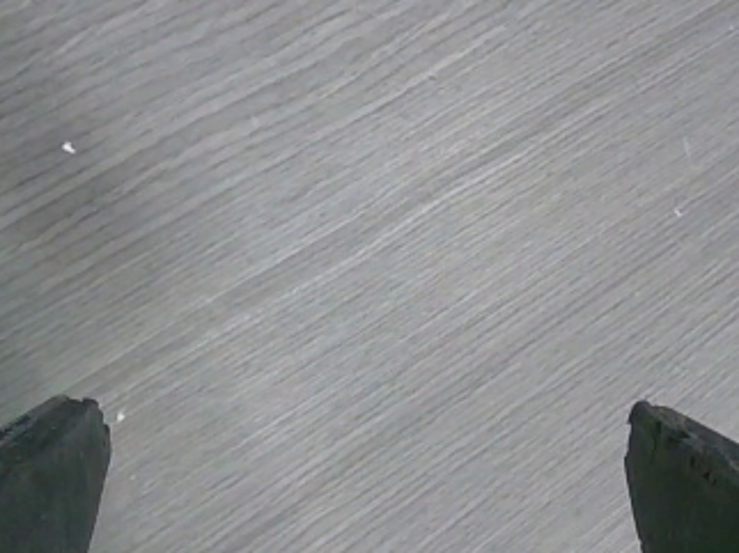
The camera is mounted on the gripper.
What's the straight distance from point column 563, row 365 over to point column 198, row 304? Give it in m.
0.133 m
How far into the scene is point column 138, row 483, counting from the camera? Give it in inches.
9.9 in
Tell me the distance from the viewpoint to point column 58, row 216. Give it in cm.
23.1 cm
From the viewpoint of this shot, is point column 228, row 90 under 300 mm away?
yes
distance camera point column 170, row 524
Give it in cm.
25.9 cm
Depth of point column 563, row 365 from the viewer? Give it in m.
0.313 m
